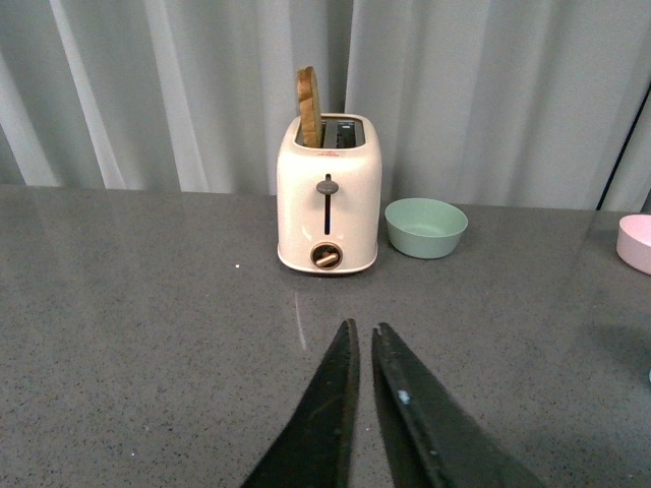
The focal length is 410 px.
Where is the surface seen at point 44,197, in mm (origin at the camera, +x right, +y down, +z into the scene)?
(-524, -97, 751)

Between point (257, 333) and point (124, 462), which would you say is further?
point (257, 333)

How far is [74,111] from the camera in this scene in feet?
2.32

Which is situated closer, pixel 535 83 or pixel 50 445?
pixel 50 445

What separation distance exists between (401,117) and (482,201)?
223 millimetres

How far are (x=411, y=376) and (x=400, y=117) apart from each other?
667 mm

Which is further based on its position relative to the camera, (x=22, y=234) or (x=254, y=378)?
(x=22, y=234)

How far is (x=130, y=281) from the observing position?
530mm

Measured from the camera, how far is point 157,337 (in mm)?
441

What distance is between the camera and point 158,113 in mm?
703

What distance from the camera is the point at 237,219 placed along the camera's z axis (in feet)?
2.25

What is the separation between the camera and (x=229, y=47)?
0.65 meters

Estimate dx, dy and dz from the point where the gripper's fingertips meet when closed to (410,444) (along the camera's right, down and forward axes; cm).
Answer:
(0.5, 1.1, -3.5)

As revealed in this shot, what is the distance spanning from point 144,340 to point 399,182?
1.671 ft

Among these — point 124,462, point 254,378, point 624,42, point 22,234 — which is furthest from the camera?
point 22,234

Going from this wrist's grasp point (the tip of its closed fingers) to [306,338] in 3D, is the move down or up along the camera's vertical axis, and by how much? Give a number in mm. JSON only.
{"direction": "down", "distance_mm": 75}

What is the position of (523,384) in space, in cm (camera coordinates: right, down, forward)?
(19.3, 13.2, 39.3)

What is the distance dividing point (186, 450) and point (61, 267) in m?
0.37

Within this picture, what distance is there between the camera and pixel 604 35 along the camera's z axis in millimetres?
588

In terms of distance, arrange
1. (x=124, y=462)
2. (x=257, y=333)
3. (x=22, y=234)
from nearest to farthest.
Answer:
1. (x=124, y=462)
2. (x=257, y=333)
3. (x=22, y=234)

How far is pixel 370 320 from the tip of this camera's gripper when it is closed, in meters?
0.37

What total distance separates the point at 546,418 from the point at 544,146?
49.3 cm

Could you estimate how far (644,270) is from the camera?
56.2 centimetres

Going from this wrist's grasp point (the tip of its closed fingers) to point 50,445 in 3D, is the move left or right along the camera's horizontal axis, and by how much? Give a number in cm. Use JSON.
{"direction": "left", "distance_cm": 23.5}

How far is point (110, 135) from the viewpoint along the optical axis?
27.56 inches

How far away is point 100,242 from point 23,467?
0.37 meters

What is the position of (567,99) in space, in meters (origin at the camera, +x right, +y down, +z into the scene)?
(0.385, -0.240, 0.640)
